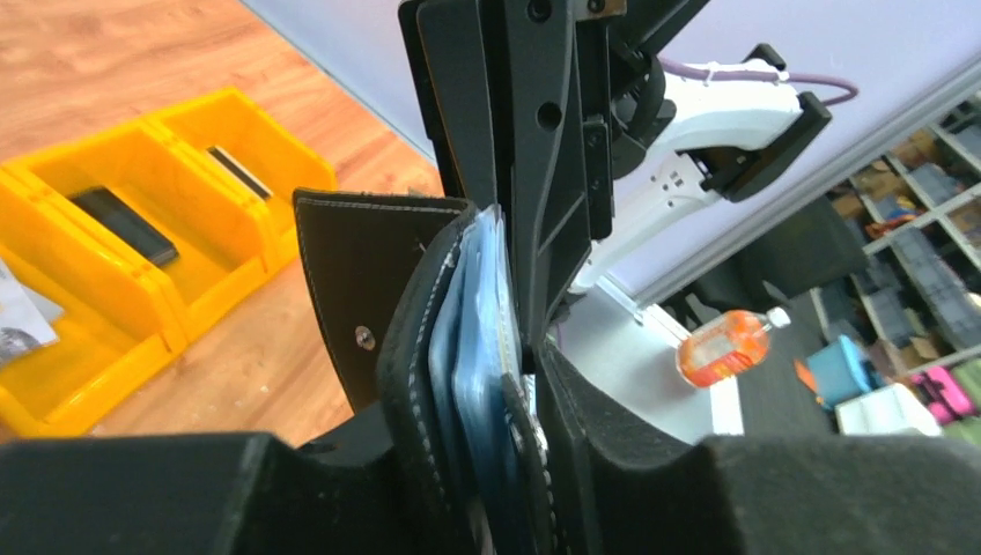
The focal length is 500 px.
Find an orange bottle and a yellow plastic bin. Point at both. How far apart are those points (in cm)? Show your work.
Orange bottle: at (727, 346), depth ≈ 86.8 cm
Yellow plastic bin: at (69, 380), depth ≈ 38.0 cm
Offset in the image plane ≈ 72.9 cm
Depth offset = 86.8 − 38.0 = 48.8 cm
Total distance = √(offset in the image plane² + depth offset²) = √(72.9² + 48.8²) = 87.7 cm
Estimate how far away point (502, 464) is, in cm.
8.4
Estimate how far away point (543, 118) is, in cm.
16.2
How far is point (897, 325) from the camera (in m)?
4.066
